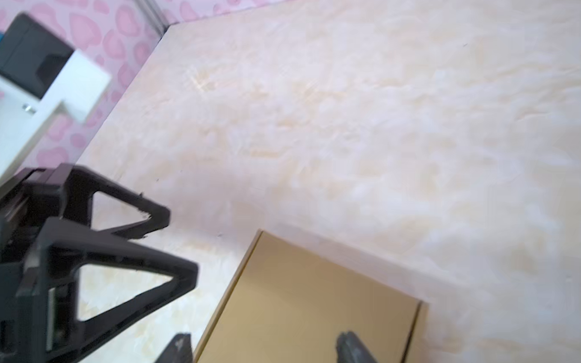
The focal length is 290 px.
1. What's the distance to the spot at (475,269) from the camera position in millimetres? Just the number.
263
2. How far is the spot at (503,56) from me, looking through this camera in millimetres? Just the number.
363
3. The spot at (108,129) is how far from the camera in millimetres? Just the number.
591
4. Of the spot at (500,342) and the spot at (510,123), which has the smaller depth?
spot at (500,342)
5. For the spot at (253,156) and the spot at (89,187), which is farther from the camera?
spot at (253,156)
6. Distance, the spot at (475,269) to the spot at (108,129) in millimetres? Just the number.
670
7. Roughly how far is the spot at (89,187) from the spot at (510,123) in the actual scene in millimetres? Just the number.
397
